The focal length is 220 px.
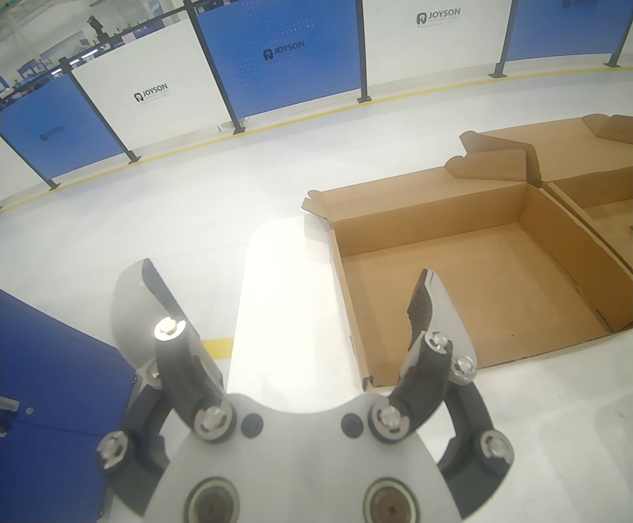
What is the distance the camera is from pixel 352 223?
1.205ft

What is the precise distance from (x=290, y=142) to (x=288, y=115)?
566 mm

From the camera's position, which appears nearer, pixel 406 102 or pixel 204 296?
pixel 204 296

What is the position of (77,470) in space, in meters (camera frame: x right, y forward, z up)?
(-0.613, 0.595, -0.568)

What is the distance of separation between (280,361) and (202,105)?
2.930 metres

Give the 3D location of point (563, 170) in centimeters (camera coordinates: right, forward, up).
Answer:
(39.9, 34.0, 13.7)

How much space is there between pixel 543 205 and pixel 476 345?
0.243m

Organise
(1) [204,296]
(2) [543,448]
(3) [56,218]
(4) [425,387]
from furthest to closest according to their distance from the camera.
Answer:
(3) [56,218], (1) [204,296], (2) [543,448], (4) [425,387]

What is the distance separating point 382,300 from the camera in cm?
33.6

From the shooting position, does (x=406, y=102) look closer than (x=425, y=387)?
No

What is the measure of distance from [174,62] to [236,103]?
61.7 centimetres

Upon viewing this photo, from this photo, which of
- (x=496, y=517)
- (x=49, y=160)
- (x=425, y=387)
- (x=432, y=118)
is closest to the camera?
(x=425, y=387)

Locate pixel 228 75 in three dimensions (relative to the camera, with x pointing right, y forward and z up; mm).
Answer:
(-731, 2116, 1763)

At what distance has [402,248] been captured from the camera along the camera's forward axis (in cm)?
39.8

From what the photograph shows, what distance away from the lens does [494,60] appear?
7.582 ft

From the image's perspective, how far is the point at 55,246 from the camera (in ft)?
6.160

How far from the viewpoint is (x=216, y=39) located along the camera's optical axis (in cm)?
192.7

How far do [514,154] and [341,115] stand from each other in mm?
2360

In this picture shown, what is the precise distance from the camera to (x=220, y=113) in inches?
95.59

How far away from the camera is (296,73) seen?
2.118 m

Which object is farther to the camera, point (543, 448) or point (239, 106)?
point (239, 106)

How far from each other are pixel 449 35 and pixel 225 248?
9.544ft

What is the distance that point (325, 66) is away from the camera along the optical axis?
81.91 inches
